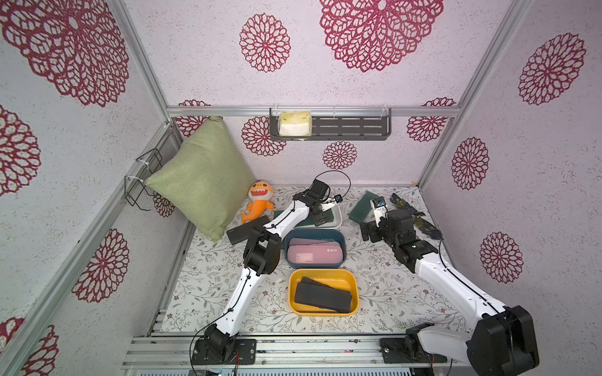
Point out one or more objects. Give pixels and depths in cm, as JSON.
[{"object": "green square pillow", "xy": [204, 174], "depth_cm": 59.3}, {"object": "yellow storage box", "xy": [313, 292], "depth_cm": 83.4}]
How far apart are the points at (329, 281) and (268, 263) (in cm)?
35.2
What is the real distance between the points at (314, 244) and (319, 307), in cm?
24.1
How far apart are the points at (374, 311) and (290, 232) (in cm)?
43.2
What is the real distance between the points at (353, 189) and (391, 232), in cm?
59.7
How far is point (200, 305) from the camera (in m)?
0.854
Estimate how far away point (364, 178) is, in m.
1.267
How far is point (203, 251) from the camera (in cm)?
99.6
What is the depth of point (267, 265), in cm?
65.6
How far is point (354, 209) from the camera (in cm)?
111.1
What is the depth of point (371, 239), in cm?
76.9
